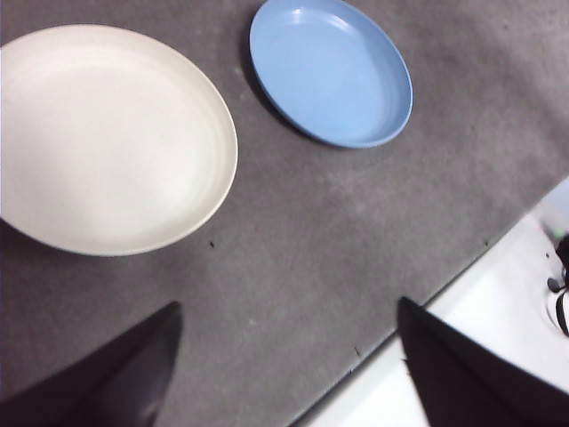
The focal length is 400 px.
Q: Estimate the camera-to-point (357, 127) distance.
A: 17.8 inches.
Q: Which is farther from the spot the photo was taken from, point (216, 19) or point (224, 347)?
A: Point (216, 19).
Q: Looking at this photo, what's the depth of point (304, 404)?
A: 12.8 inches.
